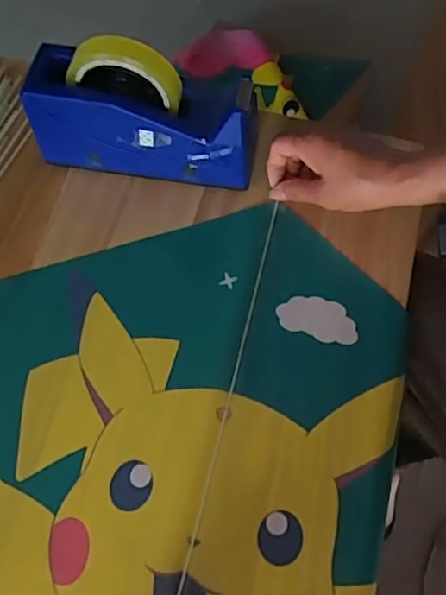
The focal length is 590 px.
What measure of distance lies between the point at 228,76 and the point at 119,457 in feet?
2.976

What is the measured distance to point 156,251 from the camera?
540 millimetres

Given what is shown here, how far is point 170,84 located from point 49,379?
0.270 meters

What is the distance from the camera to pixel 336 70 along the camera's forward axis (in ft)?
4.049

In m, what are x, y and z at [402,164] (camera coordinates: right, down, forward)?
(0.144, -0.106, 0.468)

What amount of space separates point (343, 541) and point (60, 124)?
0.417 m

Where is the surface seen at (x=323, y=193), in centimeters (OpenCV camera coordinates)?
(8.7, -9.0, 50.8)

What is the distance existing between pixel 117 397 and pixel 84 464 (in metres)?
0.057

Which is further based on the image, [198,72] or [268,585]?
[198,72]

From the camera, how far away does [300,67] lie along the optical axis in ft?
4.012

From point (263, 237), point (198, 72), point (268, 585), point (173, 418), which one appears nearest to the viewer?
point (268, 585)

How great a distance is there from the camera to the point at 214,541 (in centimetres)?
45.1

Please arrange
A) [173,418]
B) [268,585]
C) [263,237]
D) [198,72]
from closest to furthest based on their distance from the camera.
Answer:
[268,585] < [173,418] < [263,237] < [198,72]

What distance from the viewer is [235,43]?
1215 millimetres

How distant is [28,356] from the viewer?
20.11 inches

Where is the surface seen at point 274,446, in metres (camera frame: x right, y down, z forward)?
(0.042, 0.119, 0.478)

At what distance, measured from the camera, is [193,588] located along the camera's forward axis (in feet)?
1.434

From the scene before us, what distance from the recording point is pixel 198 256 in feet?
1.770

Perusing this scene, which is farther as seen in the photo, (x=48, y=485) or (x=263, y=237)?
(x=263, y=237)

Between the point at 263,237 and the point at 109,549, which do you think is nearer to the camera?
the point at 109,549

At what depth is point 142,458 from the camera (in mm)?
476

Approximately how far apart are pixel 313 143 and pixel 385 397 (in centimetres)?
22.1

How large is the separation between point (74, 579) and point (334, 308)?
298 mm
